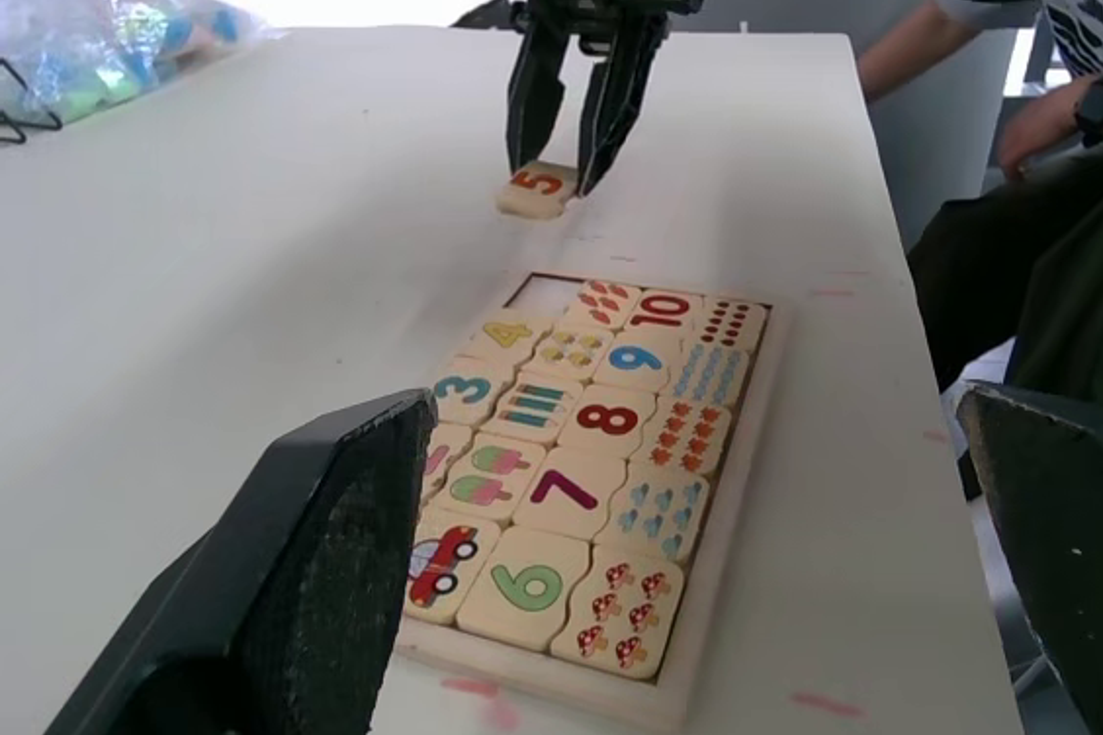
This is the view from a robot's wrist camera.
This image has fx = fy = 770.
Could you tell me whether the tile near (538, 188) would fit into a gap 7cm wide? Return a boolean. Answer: true
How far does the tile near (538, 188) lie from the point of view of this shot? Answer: Seen from the camera, the tile near (538, 188) lies at a depth of 346mm.
